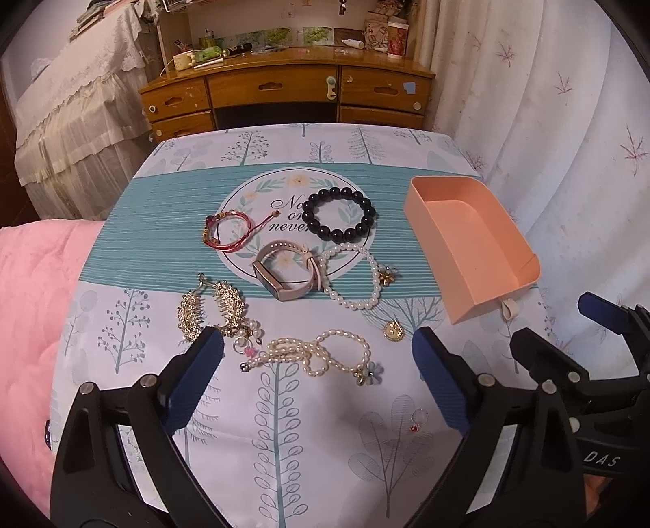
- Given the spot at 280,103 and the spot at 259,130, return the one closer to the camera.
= spot at 259,130
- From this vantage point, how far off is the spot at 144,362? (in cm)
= 19.6
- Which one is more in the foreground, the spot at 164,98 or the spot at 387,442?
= spot at 387,442
